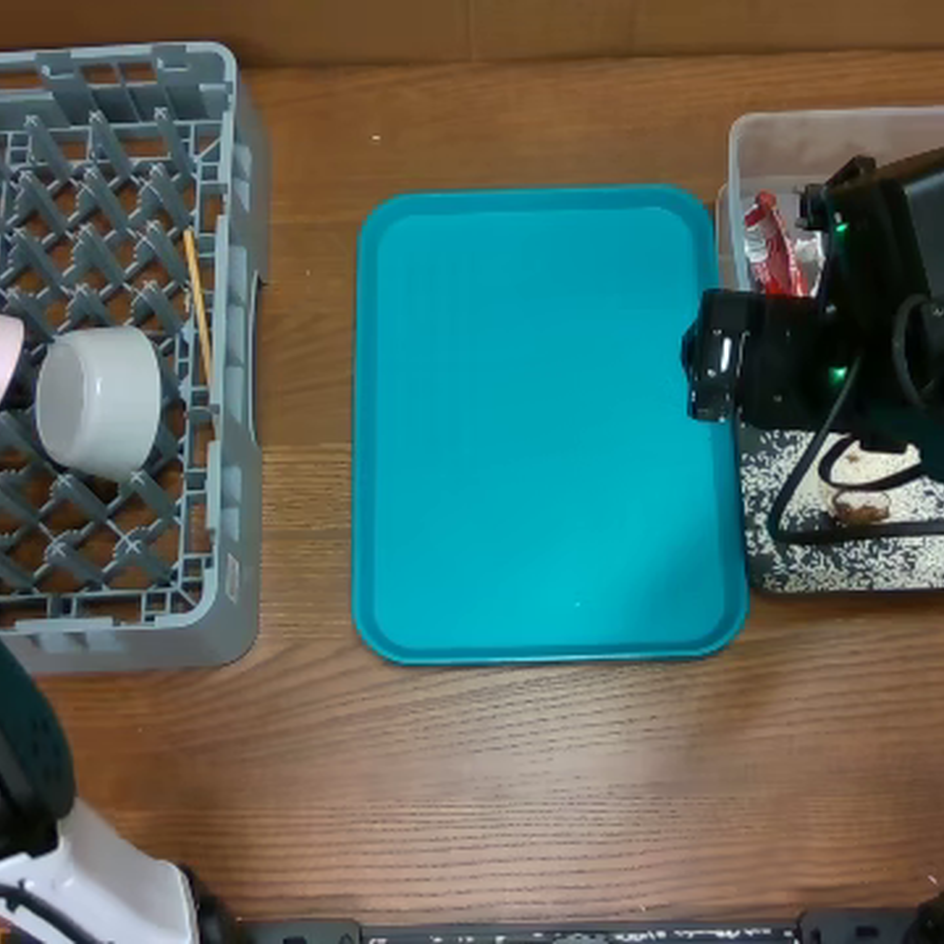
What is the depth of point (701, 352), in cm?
60.9
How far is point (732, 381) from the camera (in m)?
0.611
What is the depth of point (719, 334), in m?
0.606
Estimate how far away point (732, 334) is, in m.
0.607
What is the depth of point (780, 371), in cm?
59.4
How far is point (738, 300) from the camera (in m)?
0.605
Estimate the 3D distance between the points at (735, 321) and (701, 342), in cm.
2.0
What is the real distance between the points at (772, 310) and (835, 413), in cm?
5.9
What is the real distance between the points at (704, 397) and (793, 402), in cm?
4.5
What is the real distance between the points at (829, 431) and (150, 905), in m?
0.437
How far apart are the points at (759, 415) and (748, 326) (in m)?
0.047
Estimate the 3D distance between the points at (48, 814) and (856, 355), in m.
0.402
